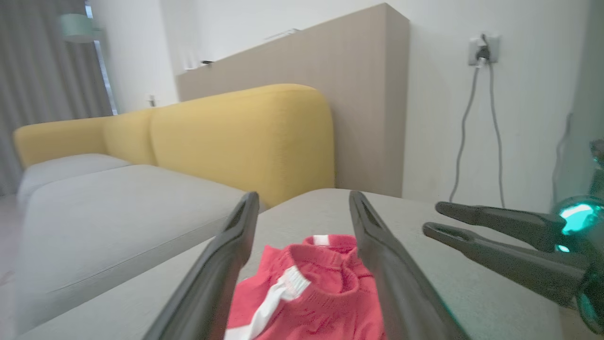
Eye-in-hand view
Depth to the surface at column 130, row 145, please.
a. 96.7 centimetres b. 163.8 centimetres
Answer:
b
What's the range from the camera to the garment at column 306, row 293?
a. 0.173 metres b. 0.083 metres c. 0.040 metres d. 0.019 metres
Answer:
a
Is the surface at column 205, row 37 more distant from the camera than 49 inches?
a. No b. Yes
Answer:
b
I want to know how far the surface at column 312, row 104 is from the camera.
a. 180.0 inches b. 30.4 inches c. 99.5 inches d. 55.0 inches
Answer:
b
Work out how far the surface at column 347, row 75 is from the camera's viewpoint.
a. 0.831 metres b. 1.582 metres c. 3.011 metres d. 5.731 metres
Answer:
a
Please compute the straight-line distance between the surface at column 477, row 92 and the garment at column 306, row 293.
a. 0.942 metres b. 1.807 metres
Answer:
a
